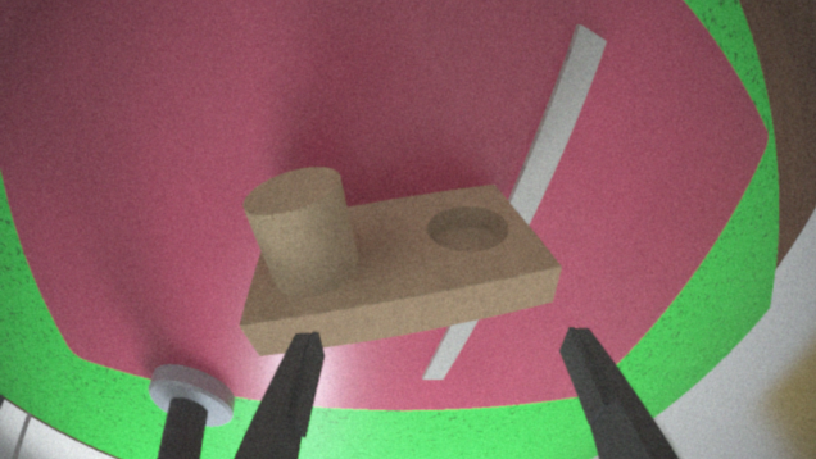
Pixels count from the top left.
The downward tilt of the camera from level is 56 degrees.
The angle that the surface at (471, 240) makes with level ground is 90 degrees.
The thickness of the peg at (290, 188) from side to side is 3.8 cm.
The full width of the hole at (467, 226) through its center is 3.8 cm.
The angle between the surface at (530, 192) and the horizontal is 0 degrees.
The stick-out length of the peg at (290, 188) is 3.7 cm.
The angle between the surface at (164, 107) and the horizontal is 0 degrees.
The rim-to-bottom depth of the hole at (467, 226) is 1.3 cm.
